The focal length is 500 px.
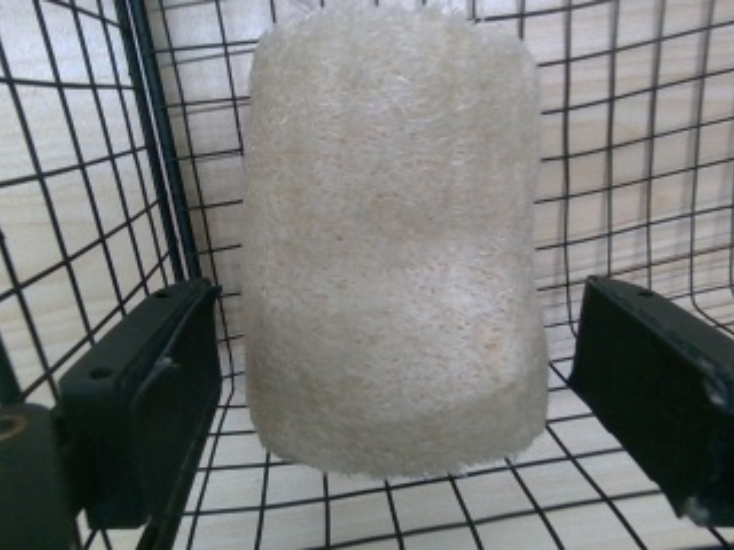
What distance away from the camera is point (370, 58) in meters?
0.074

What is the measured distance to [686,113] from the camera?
0.471 feet

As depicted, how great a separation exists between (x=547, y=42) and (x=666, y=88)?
0.123ft

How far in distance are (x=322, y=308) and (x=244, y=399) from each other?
90mm

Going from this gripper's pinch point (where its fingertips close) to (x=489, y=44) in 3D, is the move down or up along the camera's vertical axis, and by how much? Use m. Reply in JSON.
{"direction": "up", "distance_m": 0.045}

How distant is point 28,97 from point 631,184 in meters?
0.166

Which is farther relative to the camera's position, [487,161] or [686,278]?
[686,278]

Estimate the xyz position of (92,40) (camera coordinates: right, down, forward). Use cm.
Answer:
(-6.7, -5.8, 11.9)

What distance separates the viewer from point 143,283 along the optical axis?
0.095 meters

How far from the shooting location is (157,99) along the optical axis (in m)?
0.122

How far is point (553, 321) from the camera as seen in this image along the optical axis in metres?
0.160

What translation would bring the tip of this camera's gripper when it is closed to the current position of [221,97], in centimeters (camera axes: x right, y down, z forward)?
(-4.3, -5.3, 1.3)

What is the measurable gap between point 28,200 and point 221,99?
0.059 m

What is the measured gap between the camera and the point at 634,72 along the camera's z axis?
5.45 inches

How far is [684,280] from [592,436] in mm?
61

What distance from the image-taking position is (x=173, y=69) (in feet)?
0.403

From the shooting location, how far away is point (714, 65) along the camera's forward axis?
14.0 cm

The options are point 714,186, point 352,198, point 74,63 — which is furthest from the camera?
point 714,186

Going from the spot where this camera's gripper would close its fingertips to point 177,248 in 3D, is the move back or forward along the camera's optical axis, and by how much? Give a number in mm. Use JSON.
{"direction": "forward", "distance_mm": 21}

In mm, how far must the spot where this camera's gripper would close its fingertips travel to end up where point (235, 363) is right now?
64

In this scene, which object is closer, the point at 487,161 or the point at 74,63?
the point at 487,161

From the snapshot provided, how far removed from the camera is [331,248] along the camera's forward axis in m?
0.080

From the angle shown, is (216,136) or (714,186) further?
(714,186)

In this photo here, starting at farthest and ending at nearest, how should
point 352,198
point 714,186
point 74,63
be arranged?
point 714,186 > point 74,63 > point 352,198

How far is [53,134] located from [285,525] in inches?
5.73

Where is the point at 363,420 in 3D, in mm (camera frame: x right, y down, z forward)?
(-1, 24, 82)

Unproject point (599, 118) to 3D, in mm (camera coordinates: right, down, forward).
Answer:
(65, -44, 142)
